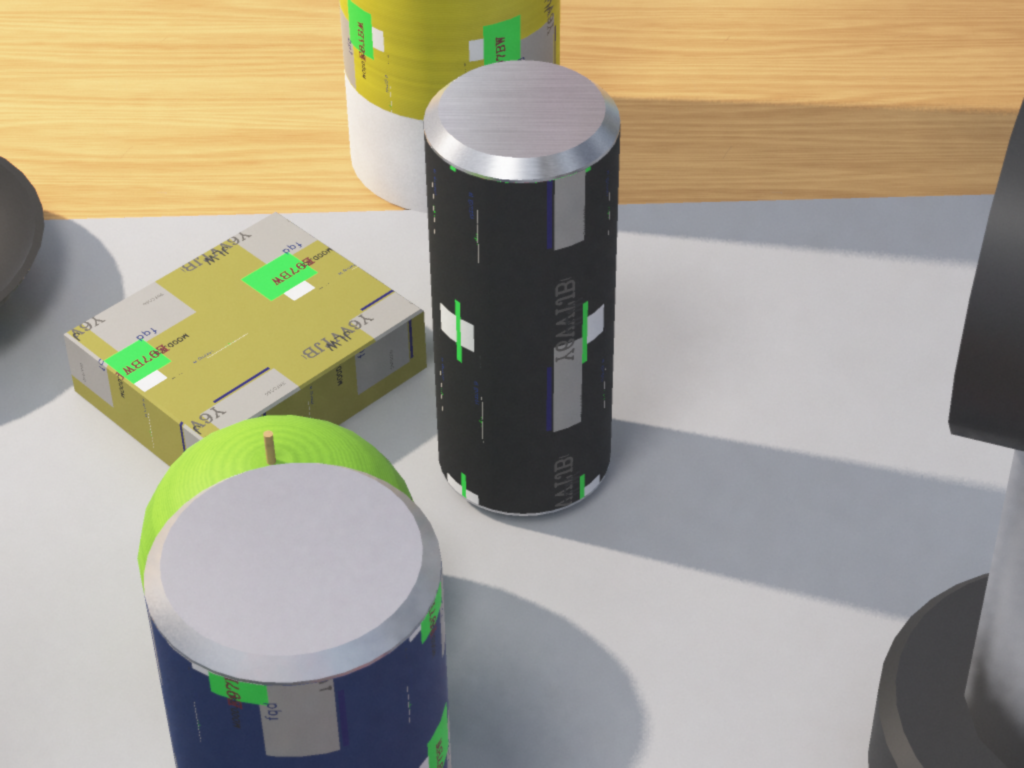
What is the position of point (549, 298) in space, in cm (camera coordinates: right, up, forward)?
(1.0, 2.3, 59.7)

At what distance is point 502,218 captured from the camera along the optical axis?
1.896 feet

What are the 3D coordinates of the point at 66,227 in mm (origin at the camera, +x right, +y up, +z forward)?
(-156, 55, 765)

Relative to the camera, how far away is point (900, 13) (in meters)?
0.861

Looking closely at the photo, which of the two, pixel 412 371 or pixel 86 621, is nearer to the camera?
pixel 86 621

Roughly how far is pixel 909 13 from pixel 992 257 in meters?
0.441

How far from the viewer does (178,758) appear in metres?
0.507

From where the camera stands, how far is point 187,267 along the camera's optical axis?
707 millimetres

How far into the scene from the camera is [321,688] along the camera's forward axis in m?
0.464

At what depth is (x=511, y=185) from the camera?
570 mm

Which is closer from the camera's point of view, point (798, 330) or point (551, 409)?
point (551, 409)

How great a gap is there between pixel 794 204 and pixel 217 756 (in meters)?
0.360

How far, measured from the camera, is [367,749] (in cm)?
48.3

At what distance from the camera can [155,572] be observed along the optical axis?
480mm

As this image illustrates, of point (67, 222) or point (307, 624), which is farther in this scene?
point (67, 222)

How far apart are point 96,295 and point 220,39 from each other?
0.157 m

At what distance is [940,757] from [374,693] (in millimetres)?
159
